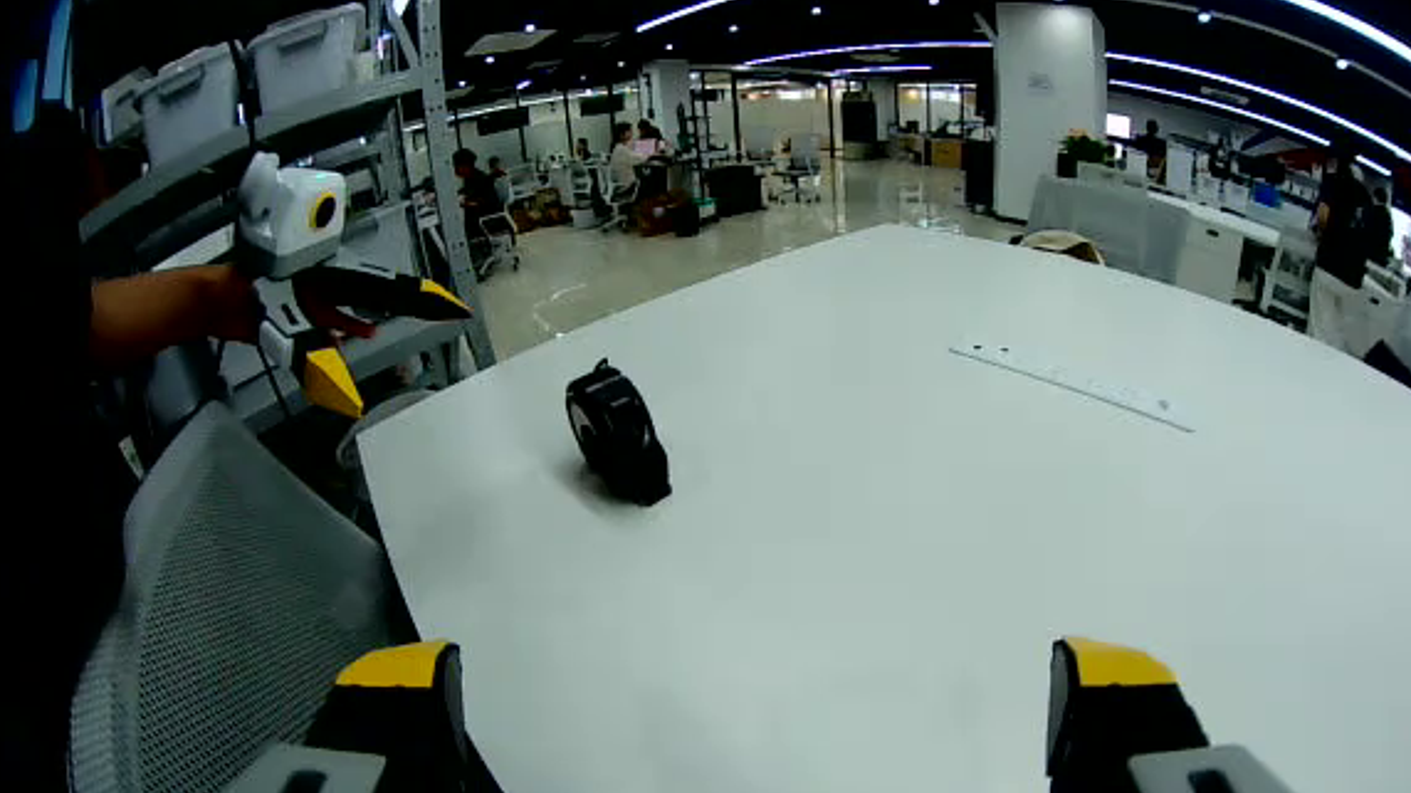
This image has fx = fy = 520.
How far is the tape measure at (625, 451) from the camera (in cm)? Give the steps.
True size ~ 10.7 cm
Opposite edges: (586, 373), (650, 501)
Size in the image = sqrt((650 - 586)**2 + (501 - 373)**2) = 143 px
Distance from the camera = focal length * true size / size in the image = 520 * 10.7 / 143 = 38.9 cm
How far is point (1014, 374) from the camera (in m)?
0.516
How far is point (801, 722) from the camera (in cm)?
22.4
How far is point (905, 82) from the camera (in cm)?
552.1
